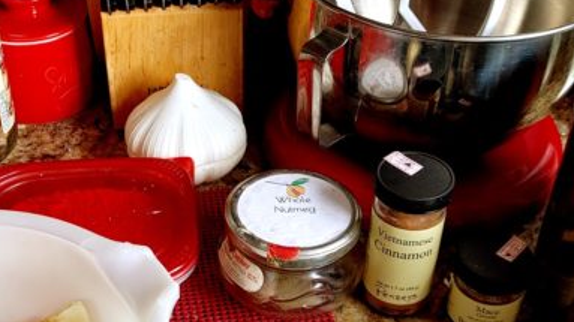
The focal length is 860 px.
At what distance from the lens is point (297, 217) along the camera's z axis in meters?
0.68

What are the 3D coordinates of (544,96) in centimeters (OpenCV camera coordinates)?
(22, -5, 73)

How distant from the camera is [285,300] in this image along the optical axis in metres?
0.71

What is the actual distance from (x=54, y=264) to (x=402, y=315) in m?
0.29

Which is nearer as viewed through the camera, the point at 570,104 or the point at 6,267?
the point at 6,267

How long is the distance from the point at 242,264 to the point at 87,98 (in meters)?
0.35

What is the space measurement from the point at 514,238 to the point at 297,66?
235 mm

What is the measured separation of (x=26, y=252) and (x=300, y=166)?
0.30 m

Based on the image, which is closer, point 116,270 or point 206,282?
point 116,270

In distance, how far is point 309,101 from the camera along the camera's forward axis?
0.76 meters

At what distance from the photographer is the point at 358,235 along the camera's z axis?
69 cm

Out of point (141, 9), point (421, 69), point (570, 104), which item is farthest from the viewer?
point (570, 104)

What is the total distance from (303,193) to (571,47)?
0.24 metres

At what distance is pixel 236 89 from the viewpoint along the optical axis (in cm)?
91

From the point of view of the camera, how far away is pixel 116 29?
2.72 ft

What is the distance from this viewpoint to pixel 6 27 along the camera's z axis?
86 cm

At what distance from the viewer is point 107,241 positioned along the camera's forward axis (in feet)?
1.96

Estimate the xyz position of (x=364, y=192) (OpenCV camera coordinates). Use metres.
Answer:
(0.07, 0.03, 0.80)

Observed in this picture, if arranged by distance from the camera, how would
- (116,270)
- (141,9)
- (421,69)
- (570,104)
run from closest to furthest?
1. (116,270)
2. (421,69)
3. (141,9)
4. (570,104)

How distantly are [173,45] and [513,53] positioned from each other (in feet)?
1.13

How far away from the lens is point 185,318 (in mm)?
711

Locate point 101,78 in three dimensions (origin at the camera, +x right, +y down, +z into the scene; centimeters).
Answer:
(-21, -9, 97)
